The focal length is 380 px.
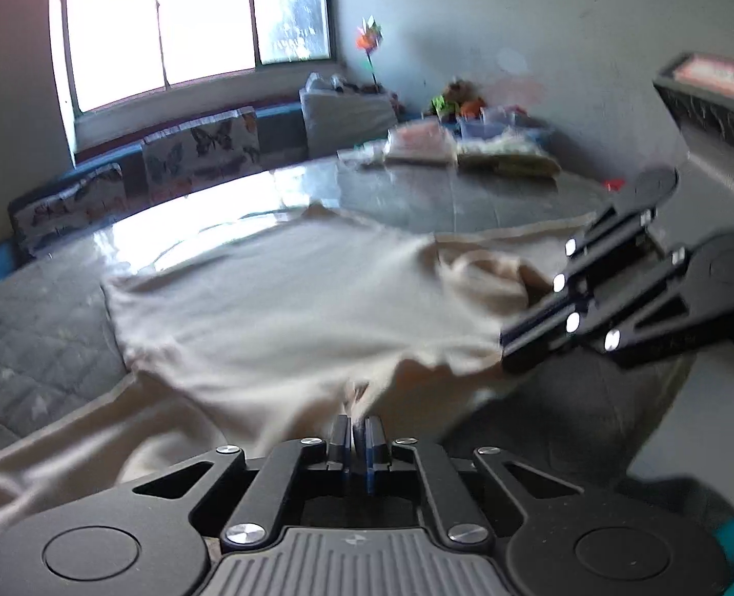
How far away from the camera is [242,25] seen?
2224mm

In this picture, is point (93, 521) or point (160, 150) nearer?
point (93, 521)

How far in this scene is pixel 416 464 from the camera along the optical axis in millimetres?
90

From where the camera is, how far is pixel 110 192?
1.441m

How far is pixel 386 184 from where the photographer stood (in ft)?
1.851

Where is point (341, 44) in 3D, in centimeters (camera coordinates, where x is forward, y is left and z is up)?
(260.2, 19.3, 206.7)

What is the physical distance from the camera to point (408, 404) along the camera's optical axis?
0.550 ft

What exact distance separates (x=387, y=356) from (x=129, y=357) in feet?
0.580

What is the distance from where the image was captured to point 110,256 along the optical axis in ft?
1.412

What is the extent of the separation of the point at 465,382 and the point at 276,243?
0.914 ft

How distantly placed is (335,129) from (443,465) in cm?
212.3

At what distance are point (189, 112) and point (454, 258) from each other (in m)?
2.537

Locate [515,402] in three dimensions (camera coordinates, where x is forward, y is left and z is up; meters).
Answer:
(0.198, -0.084, -0.057)

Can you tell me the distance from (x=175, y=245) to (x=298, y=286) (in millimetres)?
220

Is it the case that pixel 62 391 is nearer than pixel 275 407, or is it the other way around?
pixel 275 407

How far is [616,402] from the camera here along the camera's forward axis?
188 mm

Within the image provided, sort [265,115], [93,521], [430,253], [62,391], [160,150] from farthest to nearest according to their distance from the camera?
[265,115], [160,150], [430,253], [62,391], [93,521]

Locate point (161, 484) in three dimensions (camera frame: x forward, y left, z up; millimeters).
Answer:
(70, 47, -41)

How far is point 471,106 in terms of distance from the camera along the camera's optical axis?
1.876m

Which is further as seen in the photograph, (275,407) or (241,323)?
(241,323)

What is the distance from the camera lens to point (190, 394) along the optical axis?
19.6cm

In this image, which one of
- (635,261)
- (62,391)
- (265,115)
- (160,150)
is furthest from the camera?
(265,115)

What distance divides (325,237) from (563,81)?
5.646 ft
